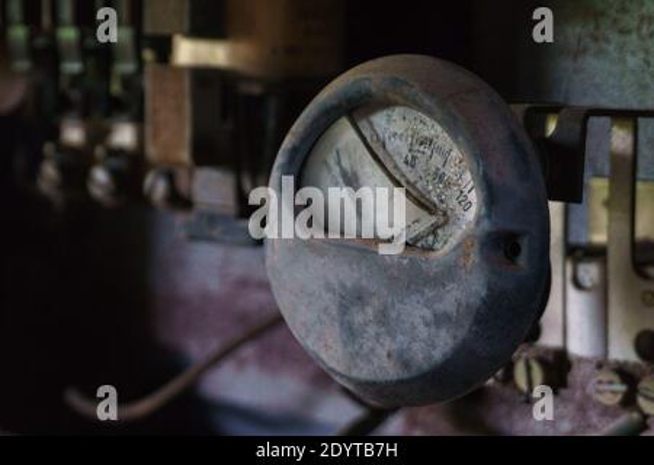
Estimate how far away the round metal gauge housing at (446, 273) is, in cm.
41.7
